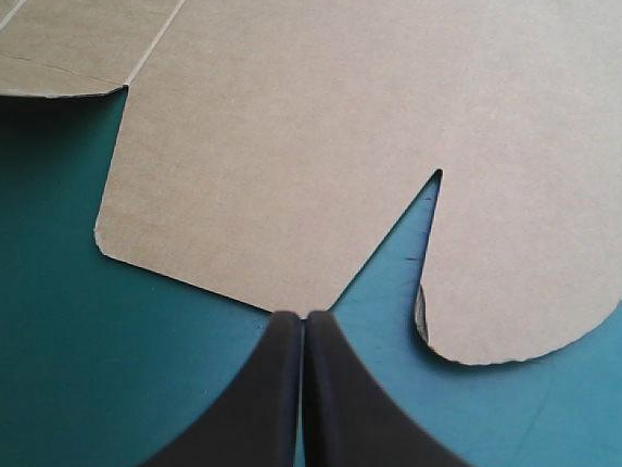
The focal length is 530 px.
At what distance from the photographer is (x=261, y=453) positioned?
0.068 metres

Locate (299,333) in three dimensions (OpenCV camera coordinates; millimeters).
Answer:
(-2, 20, 106)

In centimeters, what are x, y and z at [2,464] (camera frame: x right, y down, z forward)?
(-11.9, 8.9, 21.0)

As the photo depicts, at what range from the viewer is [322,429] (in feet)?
0.253

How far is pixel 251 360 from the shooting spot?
0.312 feet

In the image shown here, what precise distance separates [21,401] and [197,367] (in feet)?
0.235

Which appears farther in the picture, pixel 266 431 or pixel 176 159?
pixel 176 159

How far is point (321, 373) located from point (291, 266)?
14.6cm

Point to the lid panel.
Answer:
(362, 115)

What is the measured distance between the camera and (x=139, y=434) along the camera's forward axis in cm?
21.4

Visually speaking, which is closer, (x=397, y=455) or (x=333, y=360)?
(x=397, y=455)

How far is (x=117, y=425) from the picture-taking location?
21.6 centimetres

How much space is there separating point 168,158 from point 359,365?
0.194 m

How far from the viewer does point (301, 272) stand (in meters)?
0.236

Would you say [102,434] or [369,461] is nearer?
[369,461]

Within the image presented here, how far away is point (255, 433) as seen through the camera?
0.073 meters

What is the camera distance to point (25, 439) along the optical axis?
214 mm
